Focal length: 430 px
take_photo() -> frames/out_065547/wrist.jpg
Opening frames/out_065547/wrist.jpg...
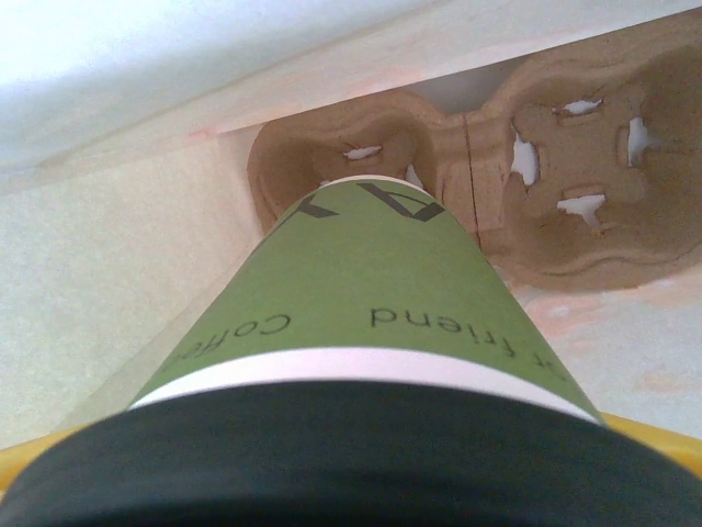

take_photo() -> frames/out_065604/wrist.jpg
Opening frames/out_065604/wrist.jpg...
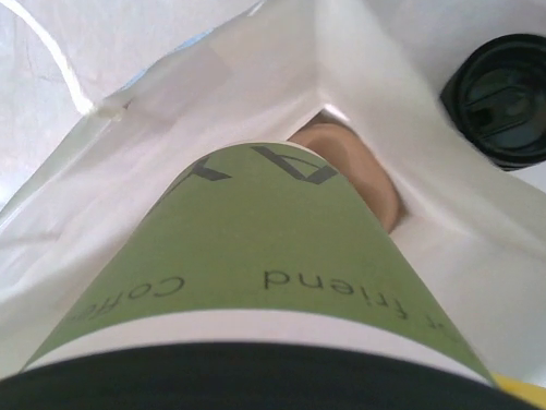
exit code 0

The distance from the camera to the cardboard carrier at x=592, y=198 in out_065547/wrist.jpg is 0.232 meters.
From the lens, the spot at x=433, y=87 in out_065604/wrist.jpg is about 0.361 meters away.
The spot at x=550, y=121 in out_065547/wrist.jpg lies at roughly 0.219 meters from the camera.
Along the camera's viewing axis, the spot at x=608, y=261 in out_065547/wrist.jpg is 0.222 meters out.
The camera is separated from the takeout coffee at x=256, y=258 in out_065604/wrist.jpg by 0.066 meters.
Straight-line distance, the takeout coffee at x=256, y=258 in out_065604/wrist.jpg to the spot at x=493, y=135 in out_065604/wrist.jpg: 0.302 meters.
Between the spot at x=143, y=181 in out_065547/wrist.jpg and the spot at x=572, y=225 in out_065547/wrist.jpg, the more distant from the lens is the spot at x=143, y=181 in out_065547/wrist.jpg.
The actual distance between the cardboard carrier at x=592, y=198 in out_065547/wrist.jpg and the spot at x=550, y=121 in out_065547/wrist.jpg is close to 0.049 meters.
